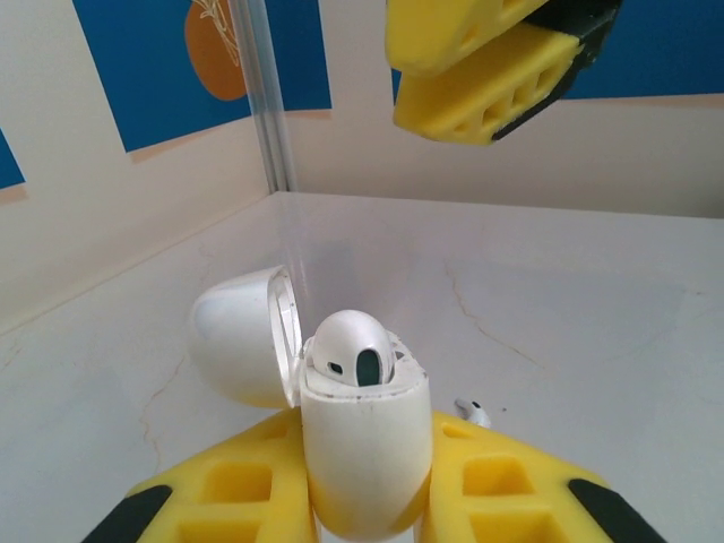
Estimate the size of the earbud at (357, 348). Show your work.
Actual size ~ 1.3 cm
Edge pixels: (314, 338), (394, 358)
Size in the image = sqrt((394 - 314)**2 + (358 - 338)**2) = 82 px
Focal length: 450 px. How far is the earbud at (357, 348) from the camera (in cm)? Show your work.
Distance = focal length * actual size / size in the image = 450 * 1.3 / 82 = 7.1 cm
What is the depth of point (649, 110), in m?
0.529
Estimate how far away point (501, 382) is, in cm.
30.7
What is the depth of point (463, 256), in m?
0.484
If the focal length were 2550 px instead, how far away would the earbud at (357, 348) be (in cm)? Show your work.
Distance = focal length * actual size / size in the image = 2550 * 1.3 / 82 = 40.4 cm
